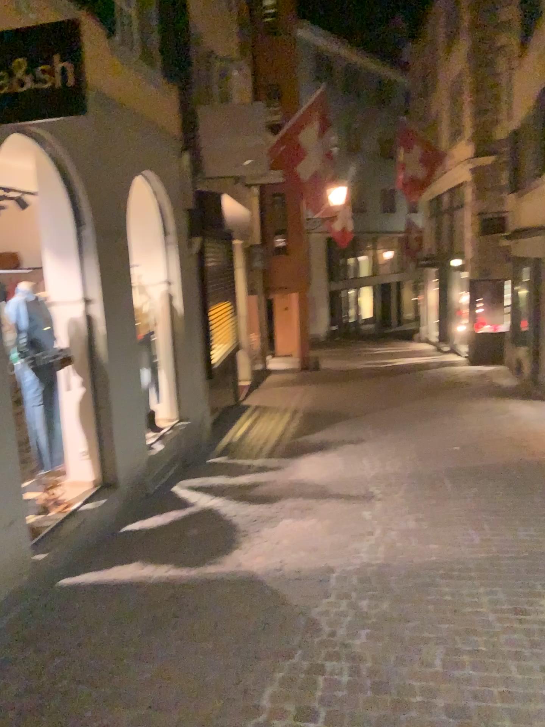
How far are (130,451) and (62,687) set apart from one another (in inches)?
95.2

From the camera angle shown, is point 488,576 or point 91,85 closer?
point 488,576

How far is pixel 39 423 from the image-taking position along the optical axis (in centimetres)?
410

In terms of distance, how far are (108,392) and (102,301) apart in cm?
71

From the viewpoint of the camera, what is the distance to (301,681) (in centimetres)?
264

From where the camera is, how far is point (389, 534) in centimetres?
429

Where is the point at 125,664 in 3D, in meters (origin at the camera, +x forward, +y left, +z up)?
(2.81, 0.68, -1.43)

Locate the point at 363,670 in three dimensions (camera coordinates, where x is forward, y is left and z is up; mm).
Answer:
(2707, -411, -1406)

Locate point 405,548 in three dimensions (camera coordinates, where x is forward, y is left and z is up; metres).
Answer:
(4.05, -0.90, -1.29)

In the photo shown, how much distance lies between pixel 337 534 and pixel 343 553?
0.33 metres

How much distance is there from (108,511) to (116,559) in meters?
0.72

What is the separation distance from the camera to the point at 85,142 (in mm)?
4469

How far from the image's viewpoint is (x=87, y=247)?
14.8ft

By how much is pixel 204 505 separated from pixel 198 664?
219cm

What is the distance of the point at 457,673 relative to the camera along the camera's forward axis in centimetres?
268

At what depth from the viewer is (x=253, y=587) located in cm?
353

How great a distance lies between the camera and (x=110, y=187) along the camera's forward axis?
475 cm

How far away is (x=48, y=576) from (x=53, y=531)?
0.32 m

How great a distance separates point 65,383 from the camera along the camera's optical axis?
174 inches

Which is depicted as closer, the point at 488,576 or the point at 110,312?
the point at 488,576
